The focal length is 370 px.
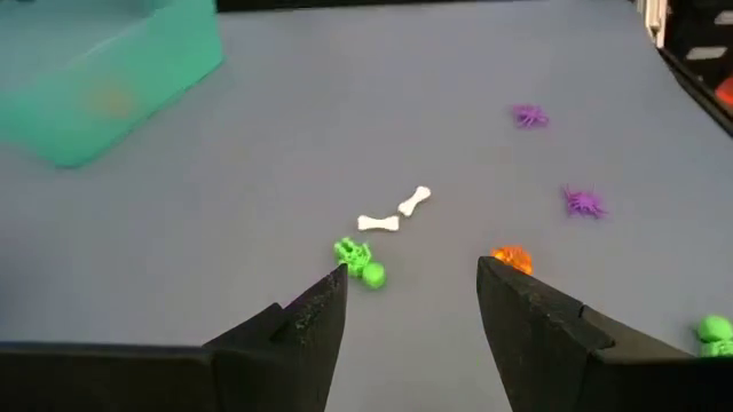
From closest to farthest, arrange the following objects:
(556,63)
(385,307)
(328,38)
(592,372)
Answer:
(592,372), (385,307), (556,63), (328,38)

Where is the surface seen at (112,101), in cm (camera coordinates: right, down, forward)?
(-18.5, -7.8, 26.5)

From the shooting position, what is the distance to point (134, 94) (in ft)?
0.91

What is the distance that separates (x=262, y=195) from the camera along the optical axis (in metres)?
0.25

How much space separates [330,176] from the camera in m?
0.26

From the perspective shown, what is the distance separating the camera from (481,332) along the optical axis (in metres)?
0.19

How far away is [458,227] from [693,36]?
47.4cm

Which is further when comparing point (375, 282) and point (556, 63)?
point (556, 63)

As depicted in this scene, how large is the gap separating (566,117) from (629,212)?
0.314ft

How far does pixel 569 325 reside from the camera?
6.4 cm

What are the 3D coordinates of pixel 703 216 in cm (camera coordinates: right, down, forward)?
(21.3, 0.4, 23.4)

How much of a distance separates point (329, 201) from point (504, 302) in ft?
0.56

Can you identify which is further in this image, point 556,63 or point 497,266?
point 556,63

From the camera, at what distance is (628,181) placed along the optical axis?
252 millimetres

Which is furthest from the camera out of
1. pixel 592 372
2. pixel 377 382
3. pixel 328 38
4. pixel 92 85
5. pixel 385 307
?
pixel 328 38

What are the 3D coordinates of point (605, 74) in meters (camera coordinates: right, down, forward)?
(0.212, -0.121, 0.329)

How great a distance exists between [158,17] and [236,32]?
4.84 inches

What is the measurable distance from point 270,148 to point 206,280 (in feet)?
0.36

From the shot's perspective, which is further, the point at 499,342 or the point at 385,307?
the point at 385,307

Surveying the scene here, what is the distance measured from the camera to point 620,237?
22.5 centimetres

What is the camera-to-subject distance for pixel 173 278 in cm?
21.0

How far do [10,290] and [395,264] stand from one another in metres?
0.22

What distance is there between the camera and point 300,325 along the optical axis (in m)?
0.07
